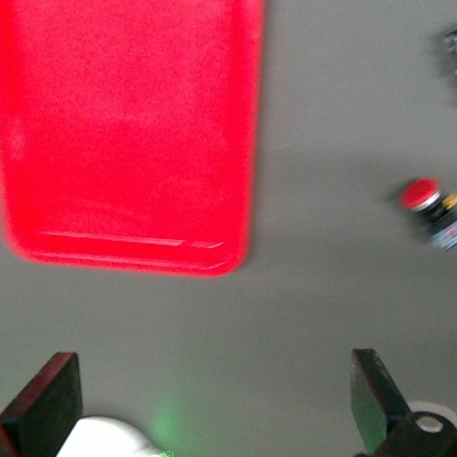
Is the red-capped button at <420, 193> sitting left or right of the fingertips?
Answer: Right, I think.
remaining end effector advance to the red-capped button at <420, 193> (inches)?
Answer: 12.6 inches from the fingertips.
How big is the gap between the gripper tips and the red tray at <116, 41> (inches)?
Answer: 15.4 inches in a straight line.
